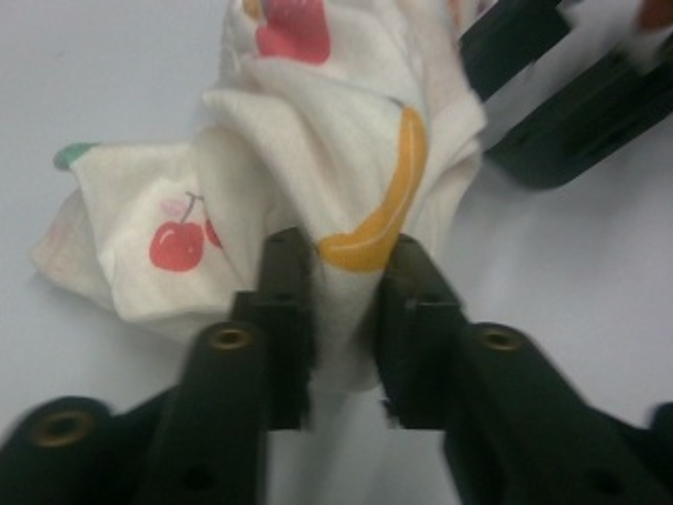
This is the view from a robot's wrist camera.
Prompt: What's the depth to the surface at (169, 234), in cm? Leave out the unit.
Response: 11.5

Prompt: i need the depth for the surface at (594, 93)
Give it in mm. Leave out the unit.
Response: 122

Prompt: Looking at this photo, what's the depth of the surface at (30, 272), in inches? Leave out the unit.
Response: 5.6

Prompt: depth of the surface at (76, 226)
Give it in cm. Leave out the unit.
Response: 12.3

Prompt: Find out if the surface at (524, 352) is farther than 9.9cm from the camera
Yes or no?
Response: No

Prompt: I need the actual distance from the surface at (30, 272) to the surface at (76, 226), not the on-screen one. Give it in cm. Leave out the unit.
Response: 3.7

